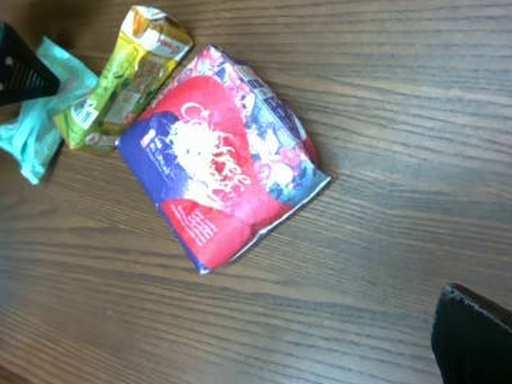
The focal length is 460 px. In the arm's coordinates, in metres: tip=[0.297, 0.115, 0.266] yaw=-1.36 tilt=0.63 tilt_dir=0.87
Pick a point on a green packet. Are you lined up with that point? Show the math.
Green packet: at (152, 46)
Spot straight below the gripper: (359, 205)
Gap right in the picture: about -0.156 m
Gap up in the picture: about 0.126 m
Picture right, in the arm's axes = (cos(yaw), sin(yaw)) = (cos(-1.36), sin(-1.36)) = (0.209, -0.978)
Picture up, in the arm's axes = (-sin(yaw), cos(yaw)) = (0.978, 0.209)
Move = gap right * picture right + gap up * picture up = -0.156 * (0.209, -0.978) + 0.126 * (0.978, 0.209) = (0.091, 0.179) m
Target = tip + move = (0.297, 0.115) + (0.091, 0.179) = (0.388, 0.294) m
Distance to move = sqrt(0.091^2 + 0.179^2) = 0.201 m
Lined up (within 0.02 m)? 0.201 >= 0.02, so no
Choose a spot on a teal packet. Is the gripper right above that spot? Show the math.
Teal packet: at (27, 135)
Spot straight below the gripper: (359, 205)
Gap right in the picture: about -0.307 m
Gap up in the picture: about 0.057 m
Picture right, in the arm's axes = (cos(yaw), sin(yaw)) = (cos(-1.36), sin(-1.36)) = (0.209, -0.978)
Picture up, in the arm's axes = (-sin(yaw), cos(yaw)) = (0.978, 0.209)
Move = gap right * picture right + gap up * picture up = -0.307 * (0.209, -0.978) + 0.057 * (0.978, 0.209) = (-0.008, 0.312) m
Target = tip + move = (0.297, 0.115) + (-0.008, 0.312) = (0.289, 0.427) m
Distance to move = sqrt((-0.008)^2 + 0.312^2) = 0.312 m
Lined up (within 0.02 m)? 0.312 >= 0.02, so no
